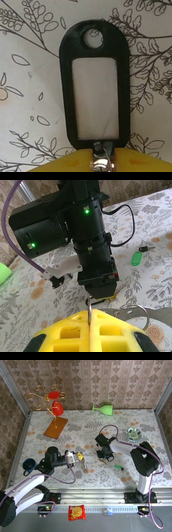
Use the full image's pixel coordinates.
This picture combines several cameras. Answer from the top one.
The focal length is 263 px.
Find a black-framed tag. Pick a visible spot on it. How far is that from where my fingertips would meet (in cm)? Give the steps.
Where the fingertips would meet: pixel (103, 161), depth ≈ 9.3 cm
Black-framed tag: pixel (93, 85), depth ≈ 8.8 cm
Ahead = object depth − fingertip depth = 8.8 − 9.3 = -0.5 cm
Right of the fingertips ≈ -0.4 cm
Down from the fingertips ≈ -2.8 cm
Straight-line distance = √(ahead² + right² + down²) = √((-0.5)² + (-0.4)² + (-2.8)²) = 2.9 cm
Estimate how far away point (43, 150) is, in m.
0.10
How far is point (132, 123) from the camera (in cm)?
9.0
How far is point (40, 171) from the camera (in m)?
0.07
